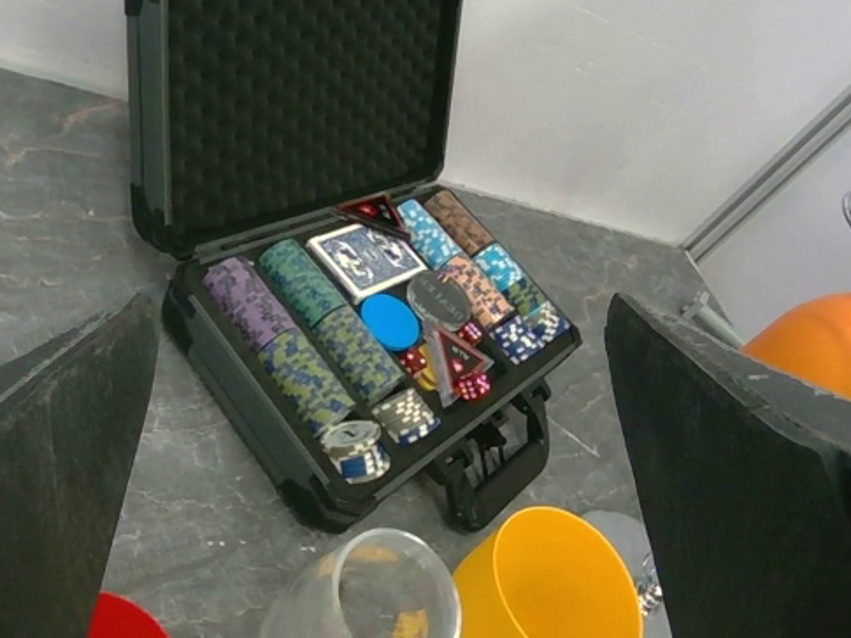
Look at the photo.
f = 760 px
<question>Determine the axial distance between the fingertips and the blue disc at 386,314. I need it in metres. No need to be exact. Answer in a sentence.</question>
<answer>The forward offset of the blue disc at 386,314 from the gripper's fingertips along the approach axis is 0.24 m.</answer>
